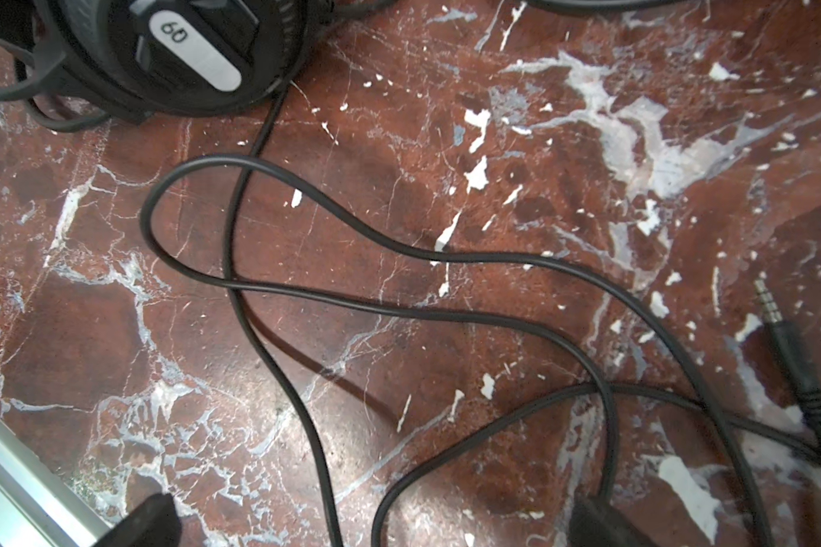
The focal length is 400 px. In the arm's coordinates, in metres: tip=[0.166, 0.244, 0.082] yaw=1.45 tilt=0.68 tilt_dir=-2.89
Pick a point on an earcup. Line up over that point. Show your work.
Earcup: pixel (177, 14)
Spot straight below the gripper: (414, 444)
Error right in the image ≈ -0.064 m
Error up in the image ≈ 0.140 m
Image right, in the arm's axes = (cos(yaw), sin(yaw)) = (cos(1.45), sin(1.45)) = (0.121, 0.993)
Image up, in the arm's axes = (-sin(yaw), cos(yaw)) = (-0.993, 0.121)
Move = error right × image right + error up × image up = -0.064 × (0.121, 0.993) + 0.140 × (-0.993, 0.121) = (-0.147, -0.047) m
New position = tip + move = (0.166, 0.244) + (-0.147, -0.047) = (0.019, 0.197) m
Length of the move = √((-0.147)² + (-0.047)²) = 0.154 m
Lined up to begin with (within 0.02 m)? 0.154 ≥ 0.02, so no
